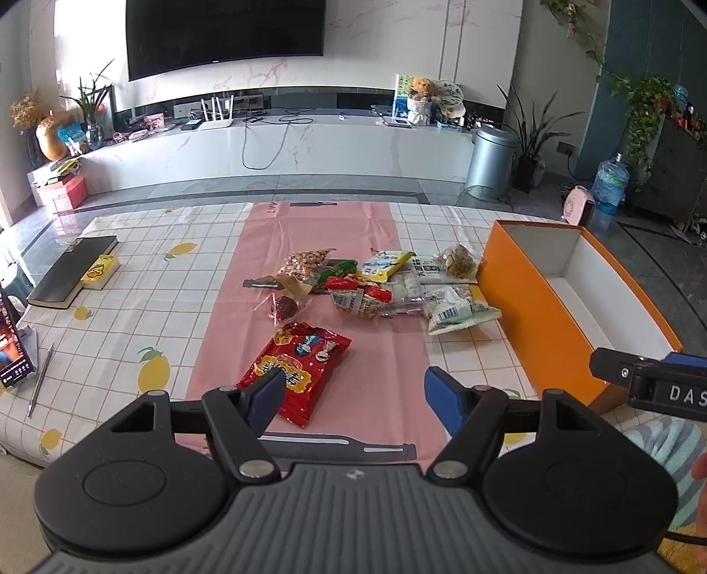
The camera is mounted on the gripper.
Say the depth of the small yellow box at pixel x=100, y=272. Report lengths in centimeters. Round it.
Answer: 45 centimeters.
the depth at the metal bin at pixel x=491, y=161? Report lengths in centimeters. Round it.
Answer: 157 centimeters.
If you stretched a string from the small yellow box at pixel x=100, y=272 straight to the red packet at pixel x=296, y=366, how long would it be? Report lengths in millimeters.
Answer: 408 millimeters.
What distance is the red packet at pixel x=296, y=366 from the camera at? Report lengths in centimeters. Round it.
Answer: 35 centimeters.
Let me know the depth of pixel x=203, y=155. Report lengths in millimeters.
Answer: 1592 millimeters.
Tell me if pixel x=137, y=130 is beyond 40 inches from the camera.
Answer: Yep.
